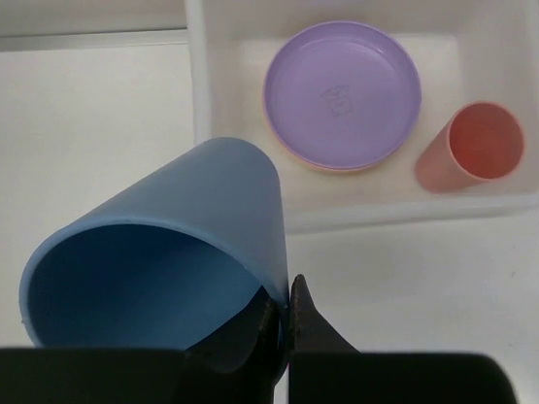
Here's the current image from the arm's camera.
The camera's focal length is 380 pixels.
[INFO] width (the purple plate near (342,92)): 198 millimetres
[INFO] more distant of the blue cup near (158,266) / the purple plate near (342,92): The purple plate
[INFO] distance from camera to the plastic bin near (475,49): 511 millimetres
